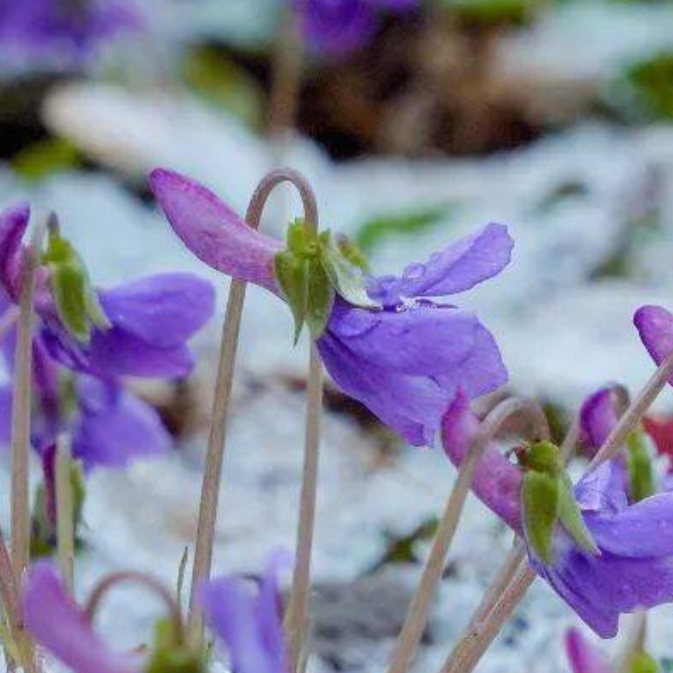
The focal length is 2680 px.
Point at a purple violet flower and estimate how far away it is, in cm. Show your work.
Position in the image: (380, 326)
Endpoints: (152, 193), (505, 380)
Apparent span = √((505 - 152)² + (380 - 193)²) = 399 px
Actual span ≈ 2.4 cm
Depth = focal length · actual span / apparent span = 2680 · 2.4 / 399 = 16.1 cm
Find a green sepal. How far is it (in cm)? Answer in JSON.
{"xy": [70, 287], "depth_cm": 16.8}
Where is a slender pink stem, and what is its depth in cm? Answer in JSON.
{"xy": [416, 621], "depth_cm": 15.7}
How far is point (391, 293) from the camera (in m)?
0.163
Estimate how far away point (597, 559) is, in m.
0.159
